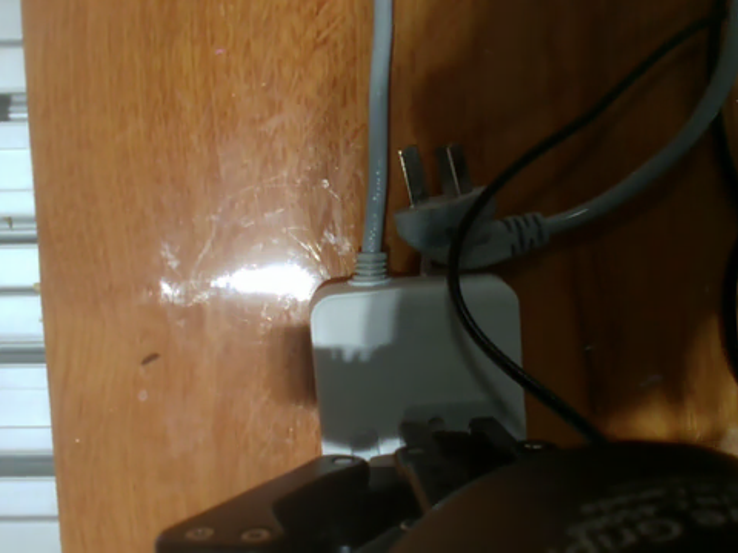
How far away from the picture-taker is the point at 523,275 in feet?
0.860

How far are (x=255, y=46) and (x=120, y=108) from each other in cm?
5.4

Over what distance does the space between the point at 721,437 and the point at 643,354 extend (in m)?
0.045

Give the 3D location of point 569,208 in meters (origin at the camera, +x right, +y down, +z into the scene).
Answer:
(0.073, -0.025, 0.260)

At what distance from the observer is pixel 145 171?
252mm

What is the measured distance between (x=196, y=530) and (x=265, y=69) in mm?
184

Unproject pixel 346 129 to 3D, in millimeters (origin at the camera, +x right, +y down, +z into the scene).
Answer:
(-8, -54, 253)

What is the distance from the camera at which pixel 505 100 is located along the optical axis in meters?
0.255

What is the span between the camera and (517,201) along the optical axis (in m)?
0.259

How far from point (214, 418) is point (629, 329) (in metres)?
0.160

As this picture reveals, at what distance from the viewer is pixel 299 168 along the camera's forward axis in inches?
10.00

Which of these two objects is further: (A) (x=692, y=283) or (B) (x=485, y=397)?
(A) (x=692, y=283)

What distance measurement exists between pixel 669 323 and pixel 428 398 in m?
0.100

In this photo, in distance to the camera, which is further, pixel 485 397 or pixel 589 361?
pixel 589 361

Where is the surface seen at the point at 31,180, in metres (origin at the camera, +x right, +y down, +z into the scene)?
(-0.125, -0.036, 0.252)

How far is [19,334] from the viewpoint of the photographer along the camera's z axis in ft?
0.848

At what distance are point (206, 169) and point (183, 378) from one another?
0.079 meters

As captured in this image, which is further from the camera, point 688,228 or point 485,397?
point 688,228

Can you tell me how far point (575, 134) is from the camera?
0.257m

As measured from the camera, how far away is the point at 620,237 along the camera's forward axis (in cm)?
26.2

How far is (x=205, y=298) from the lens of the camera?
25.8 centimetres
